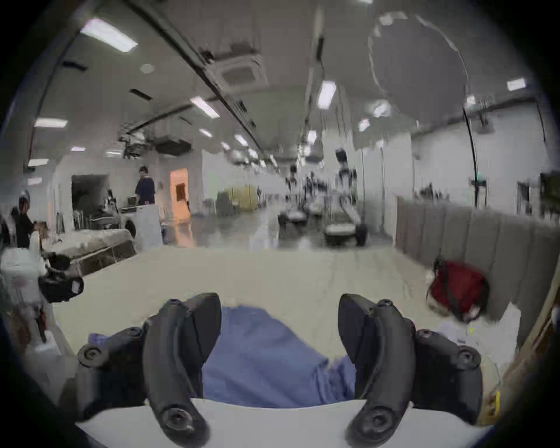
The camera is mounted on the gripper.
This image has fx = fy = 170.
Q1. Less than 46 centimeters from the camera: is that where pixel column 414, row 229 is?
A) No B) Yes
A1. A) No

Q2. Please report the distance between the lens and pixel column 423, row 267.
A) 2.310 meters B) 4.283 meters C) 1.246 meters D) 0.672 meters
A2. D) 0.672 meters

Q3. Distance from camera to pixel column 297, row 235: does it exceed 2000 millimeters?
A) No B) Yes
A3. B) Yes

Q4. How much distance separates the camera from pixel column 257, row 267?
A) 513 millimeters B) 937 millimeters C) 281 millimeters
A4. B) 937 millimeters

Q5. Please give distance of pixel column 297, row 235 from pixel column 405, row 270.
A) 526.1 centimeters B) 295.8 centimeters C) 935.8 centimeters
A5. B) 295.8 centimeters

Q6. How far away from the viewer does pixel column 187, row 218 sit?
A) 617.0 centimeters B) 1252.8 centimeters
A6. A) 617.0 centimeters

